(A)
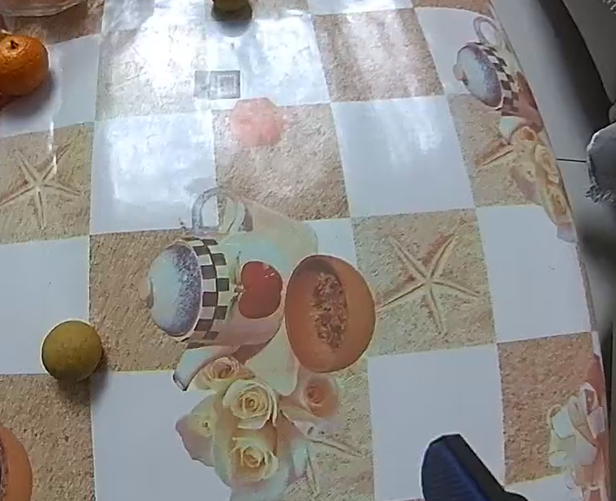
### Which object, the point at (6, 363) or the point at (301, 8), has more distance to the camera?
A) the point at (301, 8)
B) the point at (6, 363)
A

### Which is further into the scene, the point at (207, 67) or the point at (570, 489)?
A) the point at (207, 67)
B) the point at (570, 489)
A

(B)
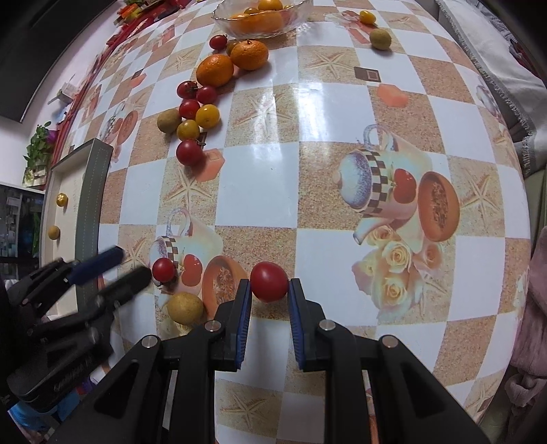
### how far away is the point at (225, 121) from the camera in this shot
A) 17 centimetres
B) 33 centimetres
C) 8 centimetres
A

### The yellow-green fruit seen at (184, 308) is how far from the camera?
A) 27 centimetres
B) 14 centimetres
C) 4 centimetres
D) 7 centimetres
B

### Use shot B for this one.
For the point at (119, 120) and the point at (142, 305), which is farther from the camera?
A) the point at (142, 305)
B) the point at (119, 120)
B

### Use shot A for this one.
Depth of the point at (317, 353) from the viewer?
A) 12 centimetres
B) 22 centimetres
B

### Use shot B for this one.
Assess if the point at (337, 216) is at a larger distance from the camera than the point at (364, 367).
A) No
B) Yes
B

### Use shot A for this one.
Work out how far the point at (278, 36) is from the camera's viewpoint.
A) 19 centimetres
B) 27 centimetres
B

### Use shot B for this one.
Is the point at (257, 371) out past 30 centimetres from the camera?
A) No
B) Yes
A

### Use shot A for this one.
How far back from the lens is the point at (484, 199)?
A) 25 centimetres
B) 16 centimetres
A

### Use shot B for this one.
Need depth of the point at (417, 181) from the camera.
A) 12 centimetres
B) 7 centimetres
A

